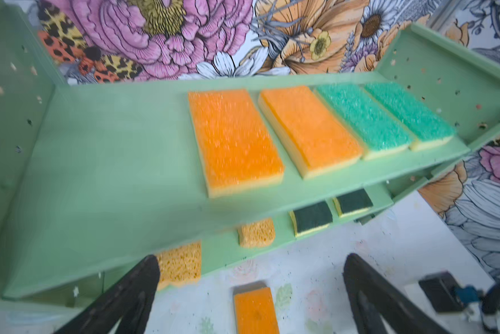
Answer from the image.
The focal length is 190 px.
To keep clear of the green-topped sponge at (434, 132), which way should the gripper head, right or left, from the camera's view?
Answer: left
Tallying items from right to left across the image, does the green-topped sponge at (434, 132) get tallied before the orange-topped sponge at (241, 160)?
Answer: yes
